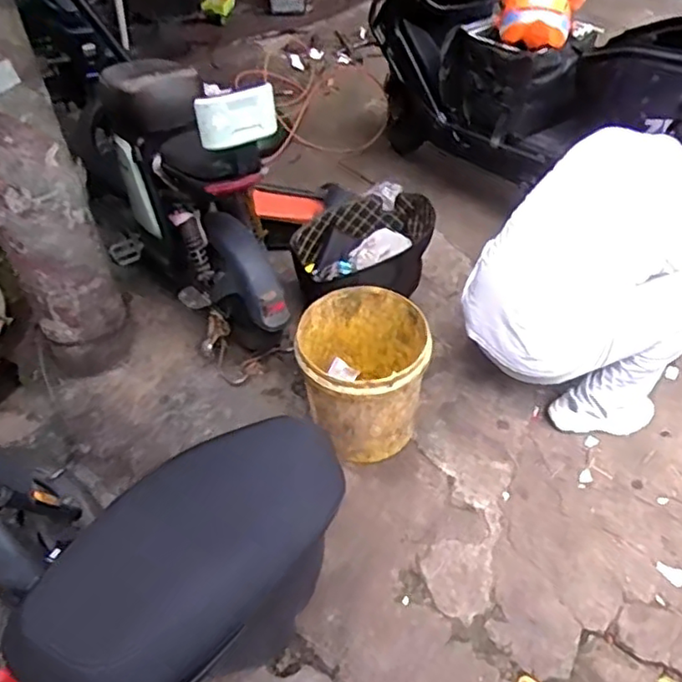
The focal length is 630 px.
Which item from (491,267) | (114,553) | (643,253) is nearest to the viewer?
(114,553)

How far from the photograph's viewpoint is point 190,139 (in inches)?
60.23

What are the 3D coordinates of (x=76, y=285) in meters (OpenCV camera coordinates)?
(-0.684, -0.141, 1.664)

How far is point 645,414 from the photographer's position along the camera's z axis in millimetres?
1633

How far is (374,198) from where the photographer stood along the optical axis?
1950 millimetres

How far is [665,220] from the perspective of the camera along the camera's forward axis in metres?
1.39

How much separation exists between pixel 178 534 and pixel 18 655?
269 millimetres

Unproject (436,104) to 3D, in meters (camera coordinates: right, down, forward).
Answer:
(0.328, -0.800, 2.173)

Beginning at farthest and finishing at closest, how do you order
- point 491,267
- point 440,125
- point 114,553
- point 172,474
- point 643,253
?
point 440,125 → point 491,267 → point 643,253 → point 172,474 → point 114,553

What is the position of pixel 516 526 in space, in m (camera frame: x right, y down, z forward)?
(0.424, 0.448, 1.478)

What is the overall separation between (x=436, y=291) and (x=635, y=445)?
770 mm

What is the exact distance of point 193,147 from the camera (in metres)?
1.55

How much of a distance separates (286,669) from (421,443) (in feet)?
2.10

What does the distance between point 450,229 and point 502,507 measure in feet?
3.75

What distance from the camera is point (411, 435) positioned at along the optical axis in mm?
1666

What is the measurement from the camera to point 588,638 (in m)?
1.31

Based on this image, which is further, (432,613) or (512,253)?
(512,253)

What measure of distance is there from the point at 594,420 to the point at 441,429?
40.4cm

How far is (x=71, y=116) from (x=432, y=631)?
6.731 feet

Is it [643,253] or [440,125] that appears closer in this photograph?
[643,253]

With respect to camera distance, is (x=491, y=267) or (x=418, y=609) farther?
(x=491, y=267)

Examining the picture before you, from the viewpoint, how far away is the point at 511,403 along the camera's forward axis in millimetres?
1722

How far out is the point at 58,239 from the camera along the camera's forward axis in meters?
1.60
